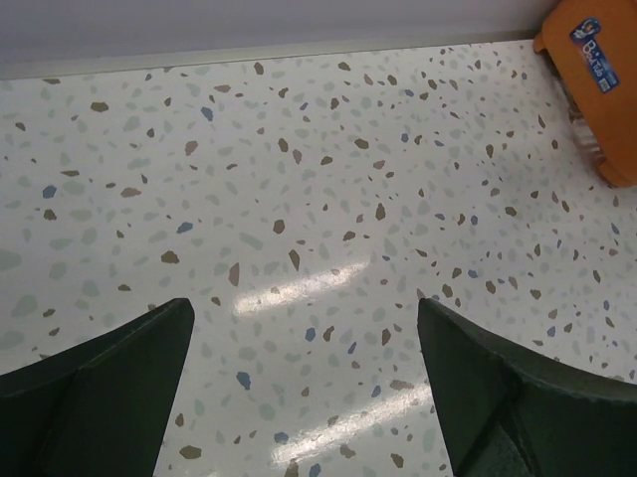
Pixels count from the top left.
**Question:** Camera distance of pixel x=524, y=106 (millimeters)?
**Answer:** 658 mm

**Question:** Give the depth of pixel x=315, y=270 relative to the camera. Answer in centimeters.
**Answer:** 47.7 cm

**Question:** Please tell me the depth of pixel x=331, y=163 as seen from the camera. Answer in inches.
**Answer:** 20.6 in

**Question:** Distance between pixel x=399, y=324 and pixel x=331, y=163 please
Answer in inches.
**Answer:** 9.0 in

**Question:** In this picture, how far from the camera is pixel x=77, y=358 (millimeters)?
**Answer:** 88 mm

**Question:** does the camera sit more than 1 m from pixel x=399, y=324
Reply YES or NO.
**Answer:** NO

